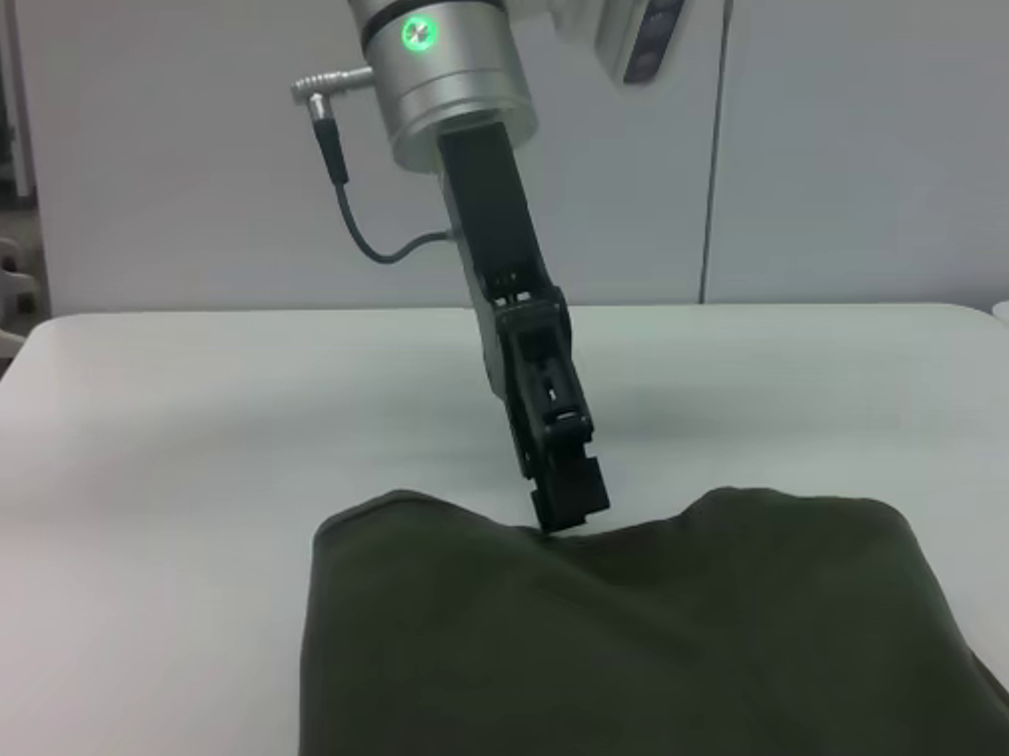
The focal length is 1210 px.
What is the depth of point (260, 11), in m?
0.681
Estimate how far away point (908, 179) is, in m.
0.806
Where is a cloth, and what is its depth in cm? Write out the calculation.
Pixel: (748, 671)
Edge pixels: (302, 667), (982, 667)
Apparent size = 982 - 302 = 680 px
Physical size: about 21.9 cm
Distance from the camera = focal length * physical size / apparent size = 1210 * 21.9 / 680 = 39.0 cm
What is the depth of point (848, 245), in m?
0.816
